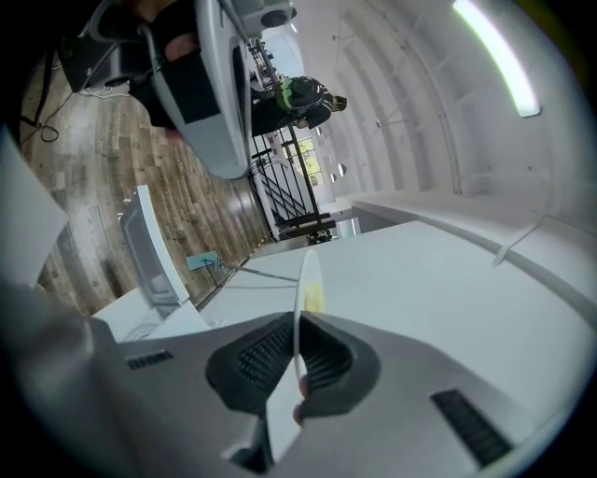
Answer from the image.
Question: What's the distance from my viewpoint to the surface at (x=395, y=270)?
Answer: 711 millimetres

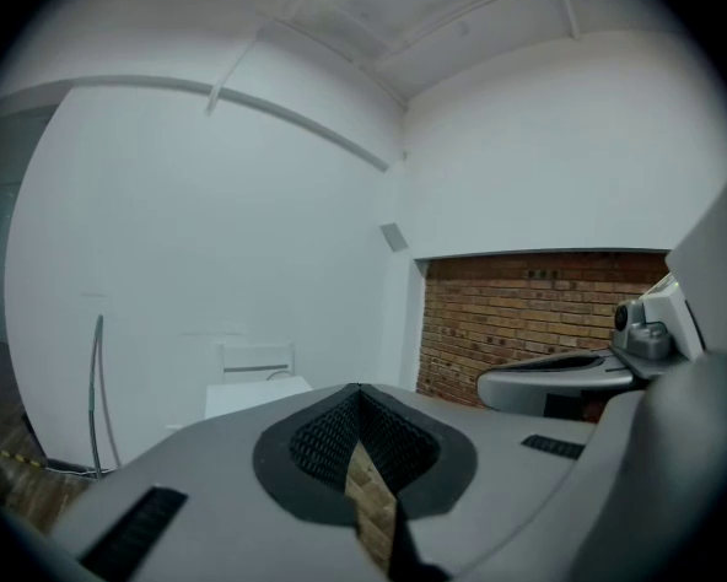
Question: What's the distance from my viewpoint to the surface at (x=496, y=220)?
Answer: 879 millimetres

